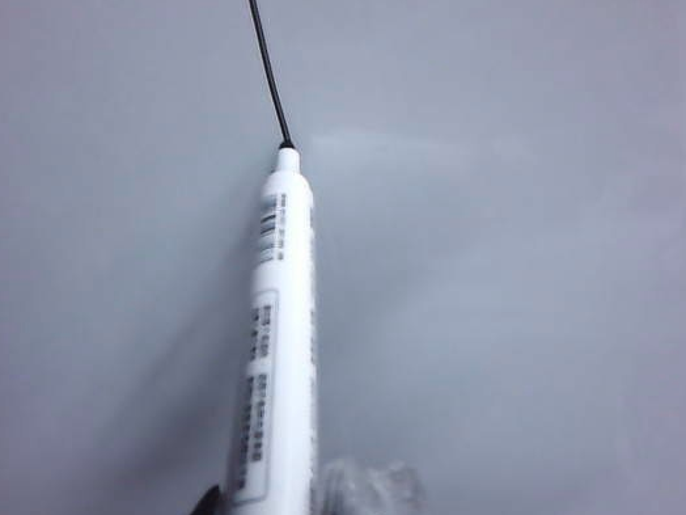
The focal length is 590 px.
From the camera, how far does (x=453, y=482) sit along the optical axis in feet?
0.612

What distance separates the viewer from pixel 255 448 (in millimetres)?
93

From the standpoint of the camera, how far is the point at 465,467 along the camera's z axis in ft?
0.604

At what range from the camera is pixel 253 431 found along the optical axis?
0.095 m

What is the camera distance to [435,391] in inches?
6.99

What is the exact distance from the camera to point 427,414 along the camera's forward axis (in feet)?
0.592

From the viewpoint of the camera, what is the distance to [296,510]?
86mm

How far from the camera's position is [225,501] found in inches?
3.46

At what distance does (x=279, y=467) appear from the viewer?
0.298 feet
